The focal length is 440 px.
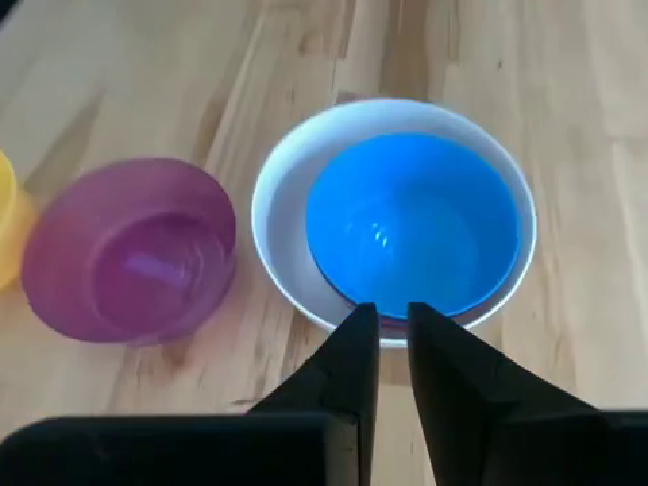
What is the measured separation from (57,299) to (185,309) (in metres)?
0.08

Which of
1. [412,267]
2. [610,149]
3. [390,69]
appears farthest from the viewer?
[390,69]

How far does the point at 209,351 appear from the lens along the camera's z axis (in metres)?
0.27

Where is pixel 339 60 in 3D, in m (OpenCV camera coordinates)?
(0.014, -0.163, 0.391)

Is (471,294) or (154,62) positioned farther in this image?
(154,62)

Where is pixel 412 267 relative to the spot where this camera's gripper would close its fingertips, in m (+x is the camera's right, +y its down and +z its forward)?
(0.037, -0.004, 0.163)

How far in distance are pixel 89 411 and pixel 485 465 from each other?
0.26 m

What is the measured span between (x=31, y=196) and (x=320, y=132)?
0.22m

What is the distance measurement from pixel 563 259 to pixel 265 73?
28.4 centimetres

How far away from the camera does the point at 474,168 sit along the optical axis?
10.37 inches

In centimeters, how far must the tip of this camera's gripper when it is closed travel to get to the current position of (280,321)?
17.9

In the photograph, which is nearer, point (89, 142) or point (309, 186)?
point (309, 186)

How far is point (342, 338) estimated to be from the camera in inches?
3.27

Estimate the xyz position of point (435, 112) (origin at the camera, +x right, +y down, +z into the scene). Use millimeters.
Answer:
(71, -83, 276)

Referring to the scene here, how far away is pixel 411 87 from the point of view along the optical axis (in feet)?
1.22

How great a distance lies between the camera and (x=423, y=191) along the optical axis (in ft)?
0.97

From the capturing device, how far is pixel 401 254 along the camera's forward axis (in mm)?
279

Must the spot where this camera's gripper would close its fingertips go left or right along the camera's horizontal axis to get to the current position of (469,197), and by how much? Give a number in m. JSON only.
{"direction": "right", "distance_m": 0.074}

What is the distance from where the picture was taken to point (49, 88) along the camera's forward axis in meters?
0.39

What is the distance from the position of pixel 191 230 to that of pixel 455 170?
183 millimetres

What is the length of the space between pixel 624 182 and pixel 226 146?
1.007ft

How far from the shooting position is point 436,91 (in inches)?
14.51

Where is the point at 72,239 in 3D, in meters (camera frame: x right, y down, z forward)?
(-0.156, -0.002, 0.284)

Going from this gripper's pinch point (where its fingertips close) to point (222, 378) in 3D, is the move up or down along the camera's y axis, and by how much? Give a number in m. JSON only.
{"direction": "down", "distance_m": 0.061}

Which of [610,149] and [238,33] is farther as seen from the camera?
[238,33]

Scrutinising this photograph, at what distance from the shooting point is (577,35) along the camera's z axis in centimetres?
39.9

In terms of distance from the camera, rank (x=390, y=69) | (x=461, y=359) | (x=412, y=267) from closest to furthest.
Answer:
(x=461, y=359) → (x=412, y=267) → (x=390, y=69)
